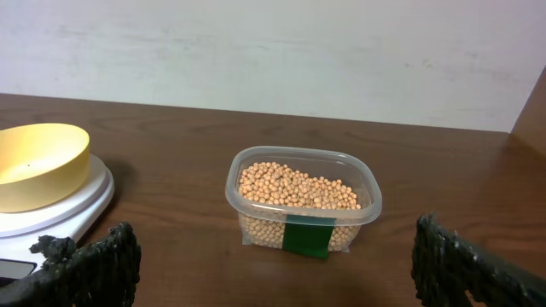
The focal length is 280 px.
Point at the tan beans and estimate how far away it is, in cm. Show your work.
Location: (294, 187)
Opposite edges: (239, 180), (354, 191)
Size in pixels = √((354 - 239)² + (191 - 180)²) = 116 px
Real size ≈ 12.9 cm
Distance = focal length · real size / size in pixels = 280 · 12.9 / 116 = 31.1 cm
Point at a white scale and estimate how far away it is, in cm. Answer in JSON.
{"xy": [81, 209], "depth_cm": 29.3}
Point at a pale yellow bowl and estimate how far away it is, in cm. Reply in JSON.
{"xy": [38, 165], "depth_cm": 32.5}
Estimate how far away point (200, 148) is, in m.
0.471
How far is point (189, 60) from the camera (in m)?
0.558
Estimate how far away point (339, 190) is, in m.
0.311
